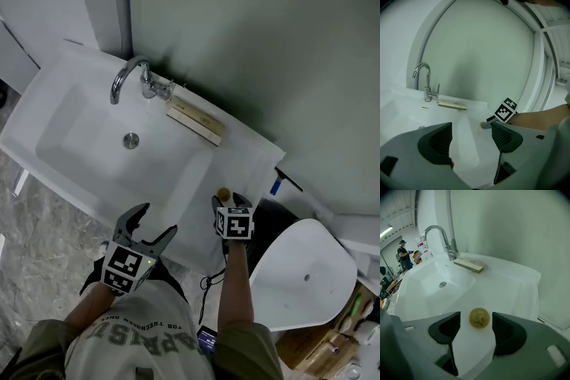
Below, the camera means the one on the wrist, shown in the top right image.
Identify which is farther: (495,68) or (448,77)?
(495,68)

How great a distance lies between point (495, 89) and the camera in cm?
66.3

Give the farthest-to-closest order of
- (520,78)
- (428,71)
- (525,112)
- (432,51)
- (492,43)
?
1. (525,112)
2. (520,78)
3. (492,43)
4. (432,51)
5. (428,71)

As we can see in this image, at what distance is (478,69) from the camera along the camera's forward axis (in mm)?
529

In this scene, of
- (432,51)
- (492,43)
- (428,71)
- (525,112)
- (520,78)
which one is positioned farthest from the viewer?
(525,112)

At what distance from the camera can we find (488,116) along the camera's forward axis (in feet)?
1.397

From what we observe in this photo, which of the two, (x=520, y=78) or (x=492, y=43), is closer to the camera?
(x=492, y=43)

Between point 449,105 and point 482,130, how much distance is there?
0.876 feet

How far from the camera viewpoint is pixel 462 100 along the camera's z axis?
0.466m

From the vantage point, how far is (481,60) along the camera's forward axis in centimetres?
50.4

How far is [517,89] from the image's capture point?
2.538ft

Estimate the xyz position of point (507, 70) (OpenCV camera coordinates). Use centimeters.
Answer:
(39.9, -29.8, 60.8)

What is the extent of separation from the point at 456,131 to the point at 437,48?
67.0cm

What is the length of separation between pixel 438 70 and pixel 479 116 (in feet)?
1.768

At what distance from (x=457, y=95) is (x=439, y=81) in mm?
224

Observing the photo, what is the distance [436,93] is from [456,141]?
31.1 cm

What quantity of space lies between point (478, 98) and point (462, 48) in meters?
0.541

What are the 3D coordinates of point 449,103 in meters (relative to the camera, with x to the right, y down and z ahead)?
(-0.181, 0.064, 0.383)

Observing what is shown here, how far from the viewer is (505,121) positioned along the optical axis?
185 mm

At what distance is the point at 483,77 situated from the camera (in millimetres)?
571

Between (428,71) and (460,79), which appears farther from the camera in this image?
(460,79)

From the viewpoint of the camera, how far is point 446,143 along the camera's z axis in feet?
0.207

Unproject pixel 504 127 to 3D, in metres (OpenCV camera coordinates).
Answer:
(0.038, 0.043, 0.064)
